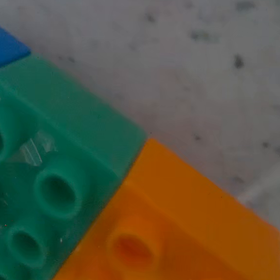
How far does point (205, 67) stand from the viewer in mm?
86

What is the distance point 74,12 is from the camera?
0.287ft

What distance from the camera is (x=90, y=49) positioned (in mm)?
91

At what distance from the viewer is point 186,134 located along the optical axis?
3.71 inches

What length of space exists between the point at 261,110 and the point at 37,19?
0.205 feet

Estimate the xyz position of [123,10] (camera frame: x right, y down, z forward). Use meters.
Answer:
(-0.005, -0.031, 0.085)

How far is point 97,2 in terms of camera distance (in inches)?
3.36

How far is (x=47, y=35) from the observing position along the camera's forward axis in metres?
0.09

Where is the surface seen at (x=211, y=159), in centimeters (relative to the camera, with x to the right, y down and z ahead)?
(1.7, 0.5, 9.5)

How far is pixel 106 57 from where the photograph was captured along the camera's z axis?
91 mm

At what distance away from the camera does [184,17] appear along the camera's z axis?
8.3cm

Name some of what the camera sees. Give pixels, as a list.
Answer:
- orange brick [166, 248]
